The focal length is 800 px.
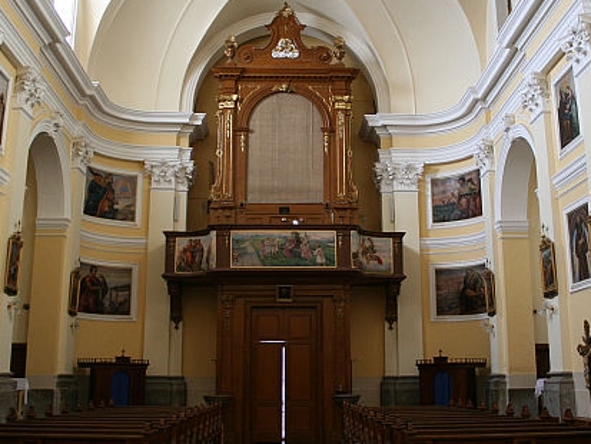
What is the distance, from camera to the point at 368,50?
797 inches

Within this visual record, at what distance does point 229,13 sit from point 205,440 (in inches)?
461

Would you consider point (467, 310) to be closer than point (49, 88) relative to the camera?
No

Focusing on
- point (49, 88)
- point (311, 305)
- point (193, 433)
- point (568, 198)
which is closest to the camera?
point (193, 433)

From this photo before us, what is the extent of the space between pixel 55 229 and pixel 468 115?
9351 mm

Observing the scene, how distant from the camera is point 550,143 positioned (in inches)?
515

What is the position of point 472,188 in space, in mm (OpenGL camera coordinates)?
(4077, 772, -18353)

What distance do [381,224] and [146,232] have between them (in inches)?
223

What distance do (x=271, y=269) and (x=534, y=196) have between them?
6464mm

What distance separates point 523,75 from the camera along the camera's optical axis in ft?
47.2

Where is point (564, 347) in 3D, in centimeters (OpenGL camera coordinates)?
(412, -191, -1227)

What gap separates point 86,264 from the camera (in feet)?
58.1

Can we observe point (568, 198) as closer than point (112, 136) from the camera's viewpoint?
Yes

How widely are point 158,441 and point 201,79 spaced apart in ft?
46.4

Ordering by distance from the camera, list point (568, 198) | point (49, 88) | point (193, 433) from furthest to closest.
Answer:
1. point (49, 88)
2. point (568, 198)
3. point (193, 433)

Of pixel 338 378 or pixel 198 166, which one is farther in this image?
pixel 198 166

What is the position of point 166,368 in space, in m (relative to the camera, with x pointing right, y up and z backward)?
(-2.85, -3.25, -18.05)

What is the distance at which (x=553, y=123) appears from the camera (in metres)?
13.0

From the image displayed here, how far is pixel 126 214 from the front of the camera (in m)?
18.7

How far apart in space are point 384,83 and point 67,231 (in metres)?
8.47

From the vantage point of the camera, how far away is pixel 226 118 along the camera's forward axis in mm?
18800

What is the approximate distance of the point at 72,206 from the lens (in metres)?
16.5

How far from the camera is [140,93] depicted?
19144 millimetres
